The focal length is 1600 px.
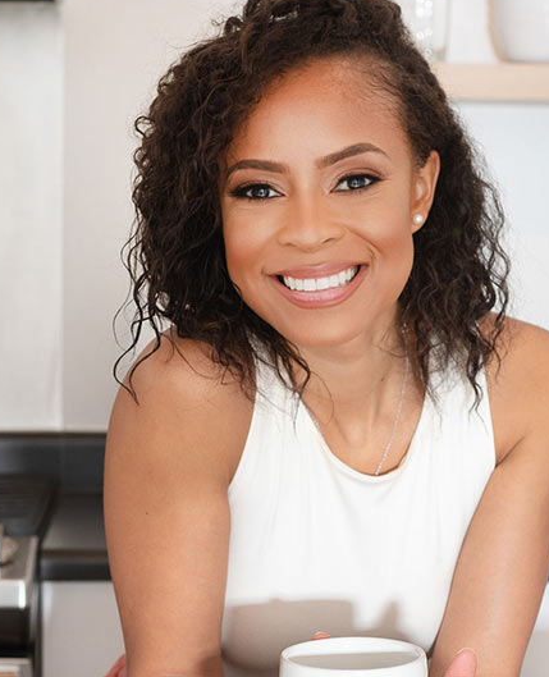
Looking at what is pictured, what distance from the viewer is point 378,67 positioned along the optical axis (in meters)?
1.41

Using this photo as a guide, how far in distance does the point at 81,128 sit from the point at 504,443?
143 cm

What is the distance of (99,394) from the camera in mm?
2836

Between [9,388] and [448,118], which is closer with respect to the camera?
[448,118]

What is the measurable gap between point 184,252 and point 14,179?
1381 mm

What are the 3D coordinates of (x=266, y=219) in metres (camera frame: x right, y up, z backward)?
(-0.01, 0.10, -1.35)

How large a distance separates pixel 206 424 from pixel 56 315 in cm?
139

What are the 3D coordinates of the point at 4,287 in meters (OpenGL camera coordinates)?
(-0.47, 0.09, -2.82)

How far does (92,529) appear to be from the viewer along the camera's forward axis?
243 cm

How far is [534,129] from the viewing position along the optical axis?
2784 mm

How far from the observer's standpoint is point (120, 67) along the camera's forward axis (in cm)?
276

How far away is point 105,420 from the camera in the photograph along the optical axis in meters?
2.83

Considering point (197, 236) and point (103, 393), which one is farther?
point (103, 393)

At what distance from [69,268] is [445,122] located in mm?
1396

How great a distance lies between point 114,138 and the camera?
2.78 meters

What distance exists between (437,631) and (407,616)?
0.03 meters

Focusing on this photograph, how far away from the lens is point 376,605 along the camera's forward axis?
1.54m

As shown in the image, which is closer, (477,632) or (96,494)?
(477,632)

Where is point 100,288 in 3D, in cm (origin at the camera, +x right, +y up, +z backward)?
(-30, 9, -282)

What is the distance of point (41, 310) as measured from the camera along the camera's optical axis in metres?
2.82

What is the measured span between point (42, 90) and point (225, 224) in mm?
1482
